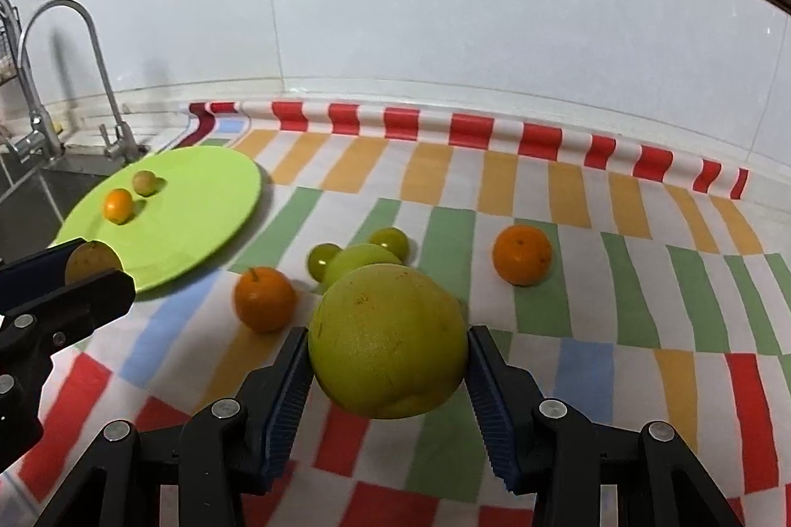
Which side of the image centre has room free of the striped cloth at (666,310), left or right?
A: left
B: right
A
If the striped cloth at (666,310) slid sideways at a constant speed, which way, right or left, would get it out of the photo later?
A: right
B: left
B
